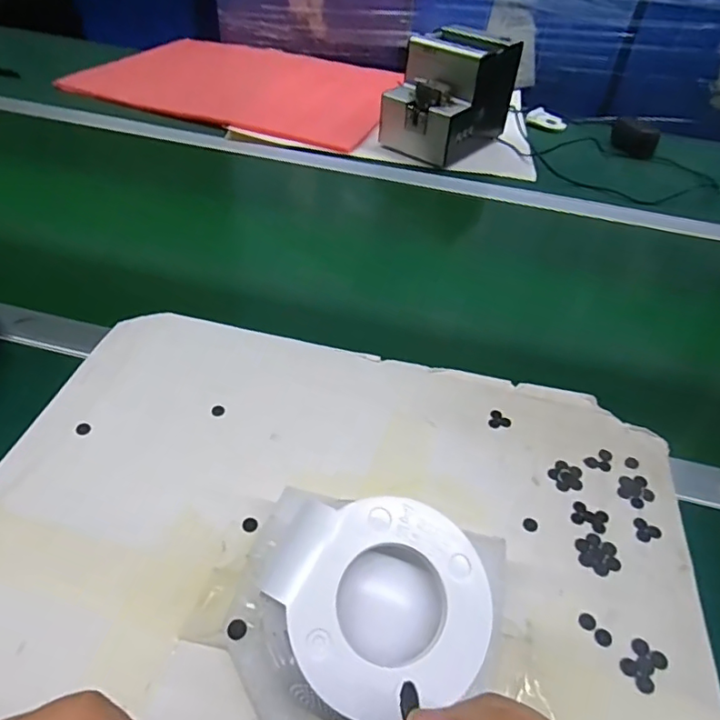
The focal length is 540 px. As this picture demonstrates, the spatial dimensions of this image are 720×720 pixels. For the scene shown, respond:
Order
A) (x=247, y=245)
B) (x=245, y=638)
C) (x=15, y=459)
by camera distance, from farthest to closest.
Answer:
(x=247, y=245), (x=15, y=459), (x=245, y=638)

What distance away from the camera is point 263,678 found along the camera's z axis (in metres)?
0.276

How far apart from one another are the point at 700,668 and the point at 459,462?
0.193 m

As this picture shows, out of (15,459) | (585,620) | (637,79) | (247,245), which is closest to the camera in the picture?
(585,620)

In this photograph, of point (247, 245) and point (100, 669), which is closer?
point (100, 669)

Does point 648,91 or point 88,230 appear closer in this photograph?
point 648,91

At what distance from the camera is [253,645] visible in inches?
11.22

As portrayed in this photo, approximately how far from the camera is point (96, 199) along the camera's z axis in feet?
4.416

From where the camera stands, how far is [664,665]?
325 millimetres

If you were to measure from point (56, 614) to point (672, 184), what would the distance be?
917 millimetres

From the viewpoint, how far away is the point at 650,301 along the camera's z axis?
144.5 cm

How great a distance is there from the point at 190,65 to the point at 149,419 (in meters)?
0.906

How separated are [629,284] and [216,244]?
1100 mm

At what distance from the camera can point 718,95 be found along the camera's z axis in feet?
3.359

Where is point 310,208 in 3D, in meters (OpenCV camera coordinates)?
(-0.121, -0.370, 1.315)

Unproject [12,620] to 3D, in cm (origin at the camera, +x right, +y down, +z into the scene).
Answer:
(-20.5, 15.3, 31.7)

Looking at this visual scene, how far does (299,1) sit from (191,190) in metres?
0.469

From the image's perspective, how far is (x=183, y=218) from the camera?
1.314 metres

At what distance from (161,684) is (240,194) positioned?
3.831ft

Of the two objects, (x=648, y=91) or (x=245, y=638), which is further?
(x=648, y=91)

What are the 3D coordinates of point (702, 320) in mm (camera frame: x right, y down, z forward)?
(878, -101, 1379)

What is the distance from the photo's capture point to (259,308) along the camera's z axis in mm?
1424

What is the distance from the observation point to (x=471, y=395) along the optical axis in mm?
470
